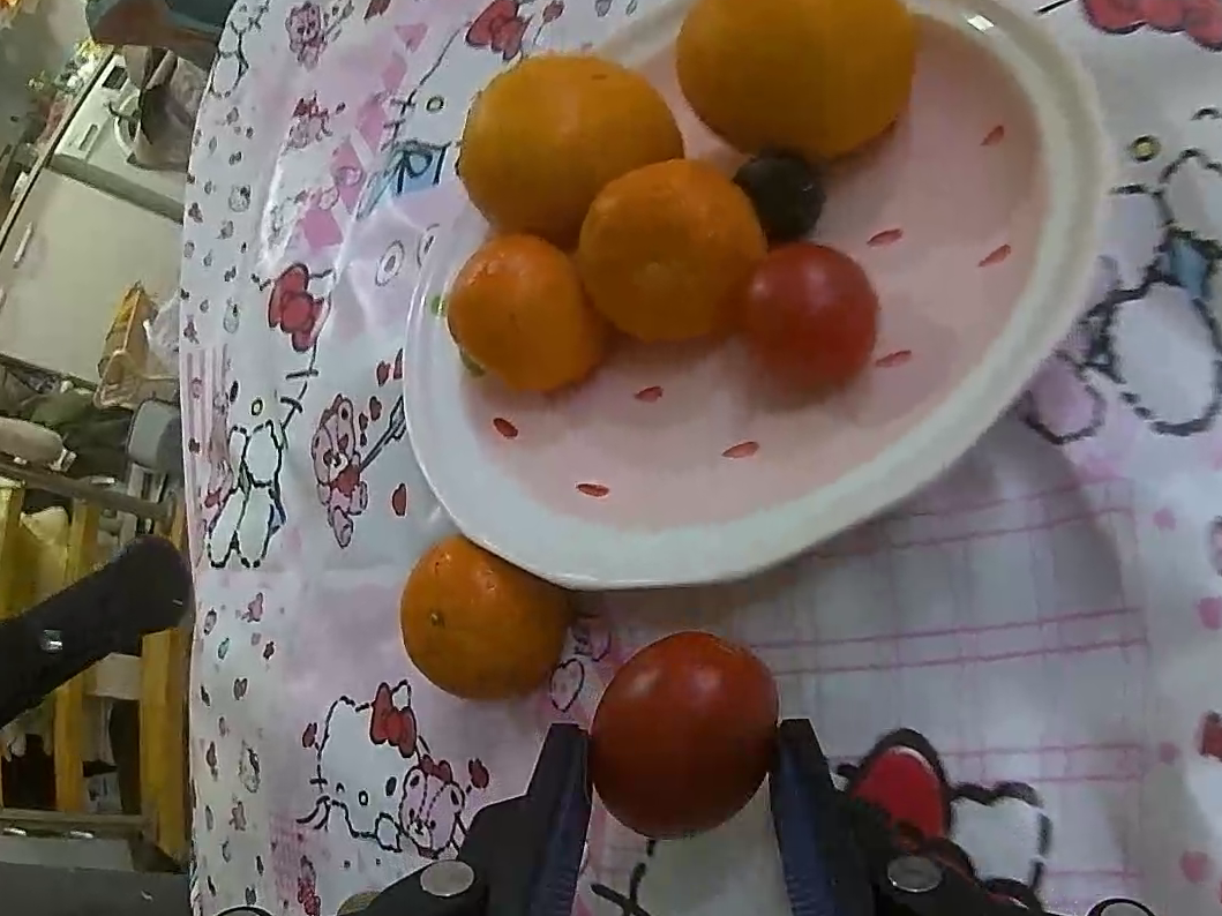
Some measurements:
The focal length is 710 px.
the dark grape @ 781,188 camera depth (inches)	6.0
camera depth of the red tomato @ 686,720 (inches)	4.4
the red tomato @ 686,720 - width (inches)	1.2
